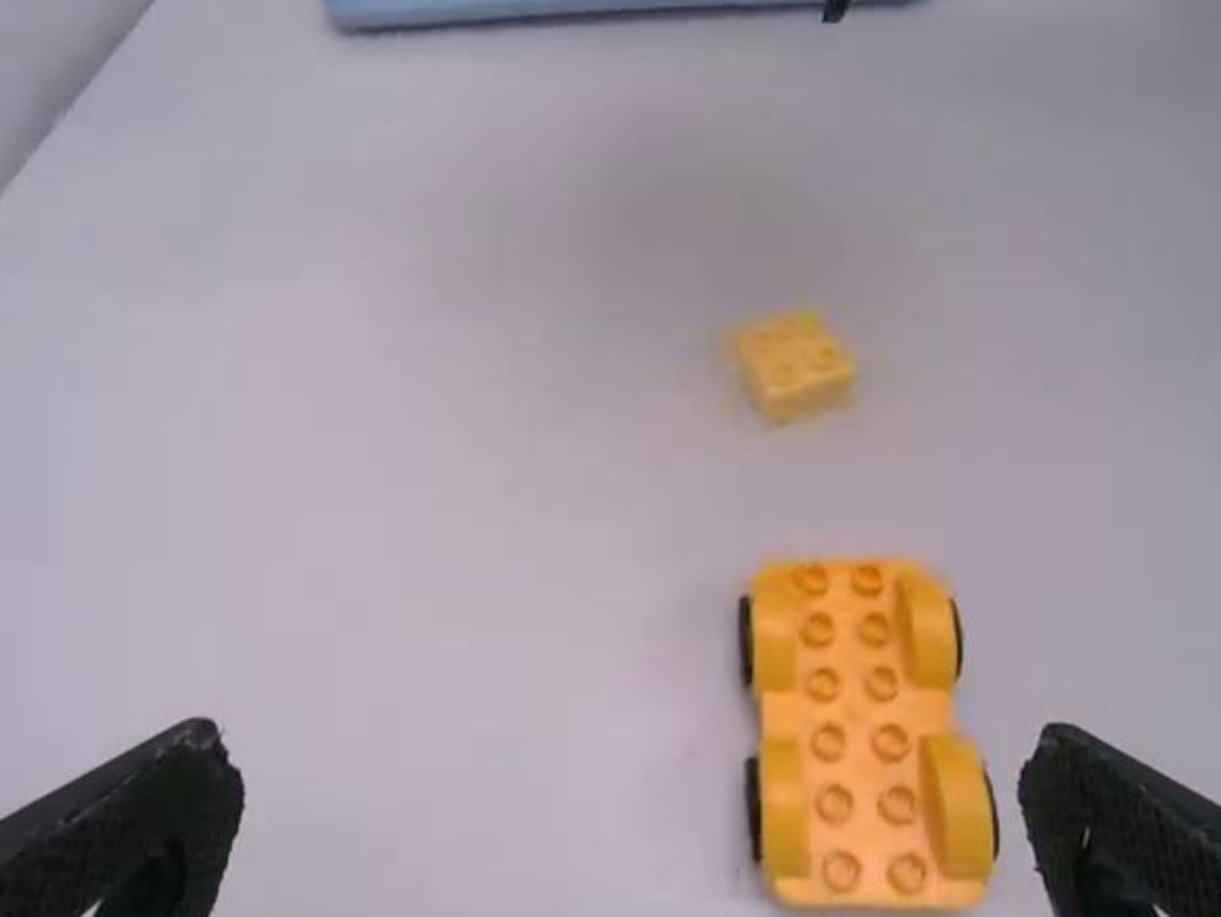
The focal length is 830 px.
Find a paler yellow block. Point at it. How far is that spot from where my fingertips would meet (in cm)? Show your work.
Where the fingertips would meet: pixel (626, 770), depth ≈ 9.5 cm
Paler yellow block: pixel (869, 799), depth ≈ 21.1 cm
Ahead = object depth − fingertip depth = 21.1 − 9.5 = 11.6 cm
Right of the fingertips ≈ 6.3 cm
Down from the fingertips ≈ 5.0 cm
Total distance = √(ahead² + right² + down²) = √(11.6² + 6.3² + 5.0²) = 14.1 cm
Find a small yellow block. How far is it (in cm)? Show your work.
Location: (795, 366)
Opposite edges: (778, 315), (812, 415)
Size in pixels = √((812 − 778)² + (415 − 315)²) = 106 px
Actual size ≈ 4.0 cm
Distance from the camera = focal length × actual size ÷ size in pixels = 830 × 4.0 ÷ 106 = 31.3 cm
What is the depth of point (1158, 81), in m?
0.40
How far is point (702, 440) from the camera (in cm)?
30.6
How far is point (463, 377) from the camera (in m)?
0.34
